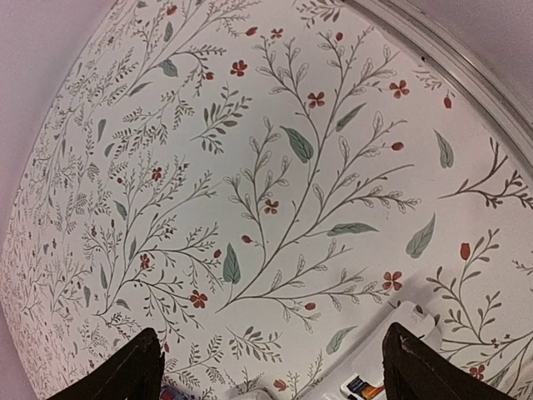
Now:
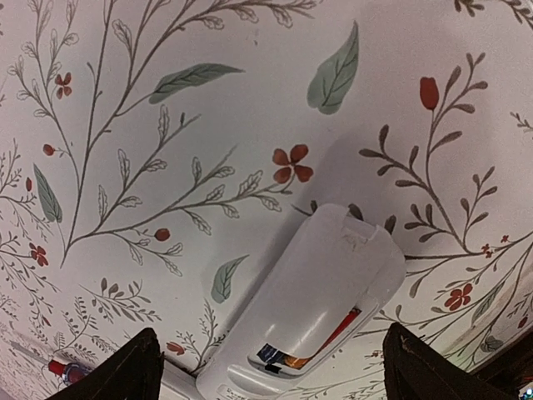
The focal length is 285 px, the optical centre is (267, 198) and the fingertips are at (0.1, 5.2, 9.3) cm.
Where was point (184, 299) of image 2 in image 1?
[307, 348]
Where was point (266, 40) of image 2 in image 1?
[392, 217]
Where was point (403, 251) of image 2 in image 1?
[441, 335]
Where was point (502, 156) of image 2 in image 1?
[505, 285]
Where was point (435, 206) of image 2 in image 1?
[462, 311]
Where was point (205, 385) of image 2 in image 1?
out of view
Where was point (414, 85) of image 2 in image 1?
[458, 246]
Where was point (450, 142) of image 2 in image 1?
[474, 276]
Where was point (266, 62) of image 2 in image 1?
[390, 229]
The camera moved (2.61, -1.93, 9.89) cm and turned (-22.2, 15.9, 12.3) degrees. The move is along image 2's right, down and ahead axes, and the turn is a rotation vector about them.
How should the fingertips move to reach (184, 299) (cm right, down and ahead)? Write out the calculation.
Same point in image 1: (307, 348)
Lens distortion: too large to triangulate
Estimated depth ≈ 12.8 cm
Right of the camera ≈ -4.0 cm
Down from the camera ≈ 4.9 cm
From the fingertips = (right, down, depth) - fingertips = (-4.0, 4.9, 12.8) - (0.1, 5.2, 9.3) = (-4.1, -0.3, 3.5) cm
If I closed now, would that point be between the fingertips? no
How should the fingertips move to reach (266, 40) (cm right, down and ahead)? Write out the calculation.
Same point in image 1: (392, 217)
Lens distortion: too large to triangulate
Estimated depth ≈ 8.1 cm
Right of the camera ≈ -0.1 cm
Down from the camera ≈ -5.0 cm
From the fingertips = (right, down, depth) - fingertips = (-0.1, -5.0, 8.1) - (0.1, 5.2, 9.3) = (-0.2, -10.2, -1.2) cm
If I closed now, would that point be between the fingertips? no
